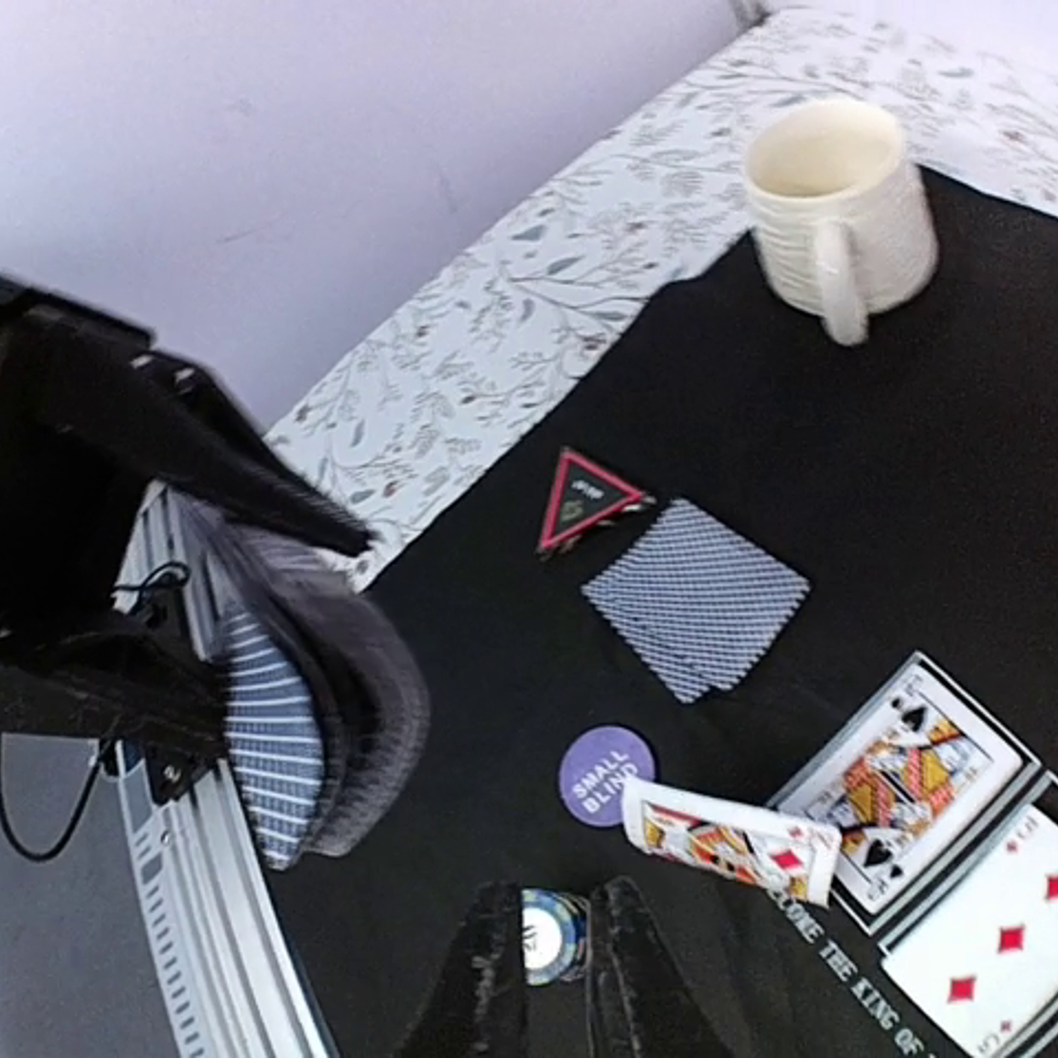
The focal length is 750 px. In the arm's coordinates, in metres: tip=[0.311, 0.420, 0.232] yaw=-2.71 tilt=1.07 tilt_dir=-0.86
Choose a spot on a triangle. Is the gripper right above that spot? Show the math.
Triangle: pixel (589, 494)
Going straight down, the gripper lands at: (812, 913)
Offset right in the image: about -0.082 m
Offset up in the image: about 0.221 m
Image right, in the arm's axes = (cos(yaw), sin(yaw)) = (cos(-2.71), sin(-2.71)) = (-0.908, -0.418)
Image up, in the arm's axes = (-sin(yaw), cos(yaw)) = (0.418, -0.908)
Move = offset right * image right + offset up * image up = -0.082 * (-0.908, -0.418) + 0.221 * (0.418, -0.908) = (0.167, -0.166) m
Goal = tip + move = (0.311, 0.420) + (0.167, -0.166) = (0.478, 0.254) m
Distance to move = sqrt(0.167^2 + (-0.166)^2) = 0.235 m
Lined up (within 0.02 m)? 0.235 >= 0.02, so no
